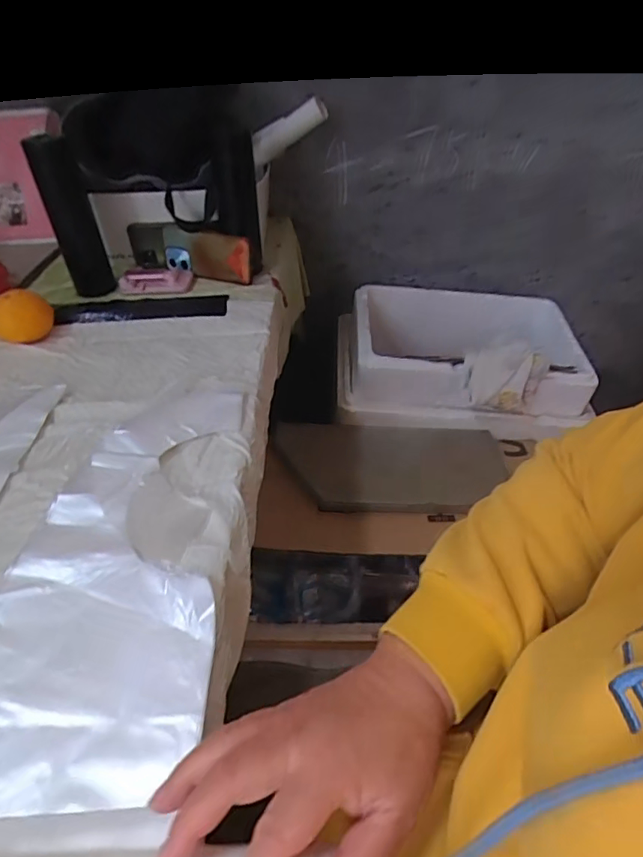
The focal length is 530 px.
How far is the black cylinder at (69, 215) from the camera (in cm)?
77.5
